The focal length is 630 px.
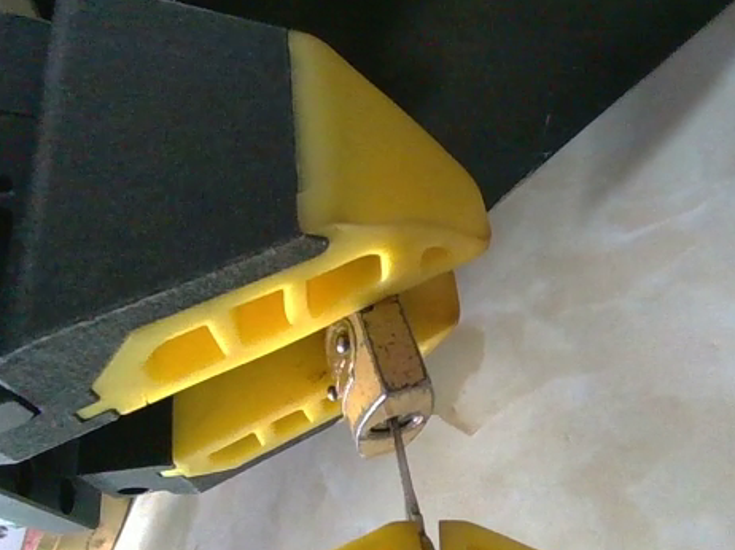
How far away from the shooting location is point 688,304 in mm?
100

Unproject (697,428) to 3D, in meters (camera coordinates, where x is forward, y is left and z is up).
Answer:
(0.090, -0.050, -0.023)

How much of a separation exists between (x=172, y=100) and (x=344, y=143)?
0.074ft

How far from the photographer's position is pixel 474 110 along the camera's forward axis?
140 mm

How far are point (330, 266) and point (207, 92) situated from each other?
28 millimetres

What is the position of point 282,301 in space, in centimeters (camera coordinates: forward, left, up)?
(8.8, 1.2, -0.4)

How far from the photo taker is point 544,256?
13.7 centimetres

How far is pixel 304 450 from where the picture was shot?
0.203 m

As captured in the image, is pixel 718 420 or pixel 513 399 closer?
pixel 718 420

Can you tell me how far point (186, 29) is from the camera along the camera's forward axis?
0.299 ft

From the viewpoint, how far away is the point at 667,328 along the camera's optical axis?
0.102m

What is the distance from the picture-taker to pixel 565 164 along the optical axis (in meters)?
0.143

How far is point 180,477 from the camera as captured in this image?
11.4 centimetres

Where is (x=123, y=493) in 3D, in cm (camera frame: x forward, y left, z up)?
(12.0, 4.6, -4.2)

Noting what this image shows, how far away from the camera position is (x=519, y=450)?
0.120 metres

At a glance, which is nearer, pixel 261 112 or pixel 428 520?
pixel 261 112

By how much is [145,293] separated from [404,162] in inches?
1.63

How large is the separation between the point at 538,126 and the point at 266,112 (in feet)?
0.256

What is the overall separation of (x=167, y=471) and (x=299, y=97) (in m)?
0.068

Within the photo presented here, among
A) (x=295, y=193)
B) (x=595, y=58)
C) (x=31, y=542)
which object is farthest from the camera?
(x=31, y=542)

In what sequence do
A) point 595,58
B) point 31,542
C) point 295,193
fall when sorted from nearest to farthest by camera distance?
point 295,193, point 595,58, point 31,542

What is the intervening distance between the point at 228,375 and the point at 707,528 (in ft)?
0.270
